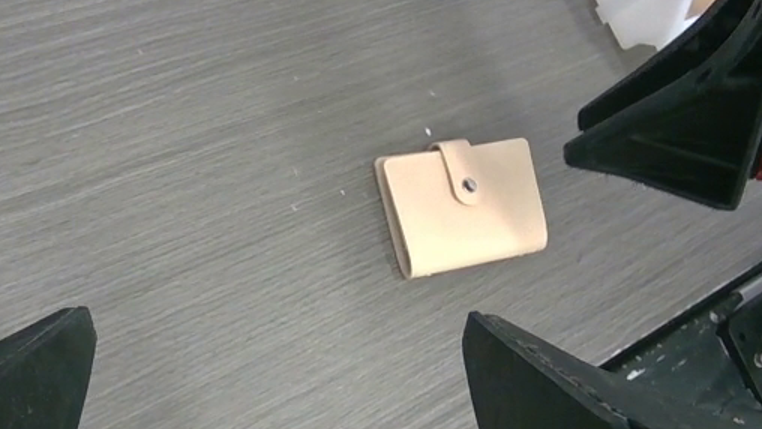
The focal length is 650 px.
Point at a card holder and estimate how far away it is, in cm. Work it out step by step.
Pixel: (458, 189)
Opposite edges: (448, 142), (476, 265)
Size in pixels = √((476 - 448)² + (265 - 142)²) = 126 px
Actual size ≈ 8.0 cm
Depth = focal length × actual size / size in pixels = 650 × 8.0 / 126 = 41.3 cm
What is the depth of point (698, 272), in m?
0.486
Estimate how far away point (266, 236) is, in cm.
37.7
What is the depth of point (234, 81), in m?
0.394
